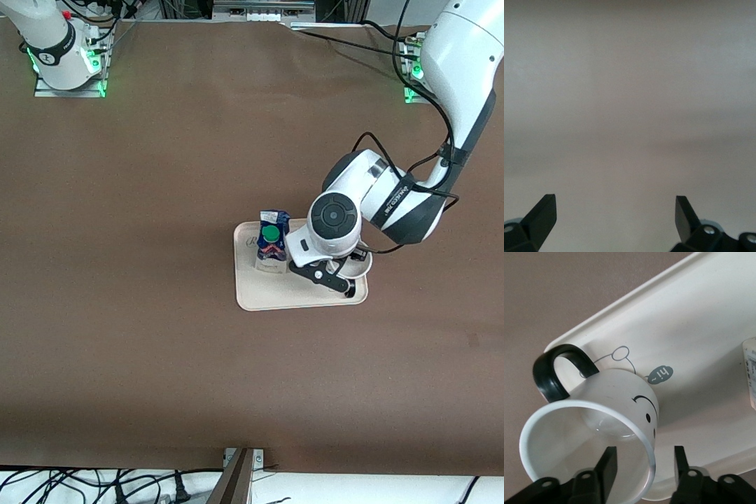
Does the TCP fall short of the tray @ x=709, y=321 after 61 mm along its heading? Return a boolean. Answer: false
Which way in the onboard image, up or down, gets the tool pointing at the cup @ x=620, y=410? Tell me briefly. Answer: Up, in its own frame.
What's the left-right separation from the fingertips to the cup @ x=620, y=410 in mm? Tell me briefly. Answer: Approximately 14 mm to the left.
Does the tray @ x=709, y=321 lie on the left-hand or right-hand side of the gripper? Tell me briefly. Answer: My answer: right.
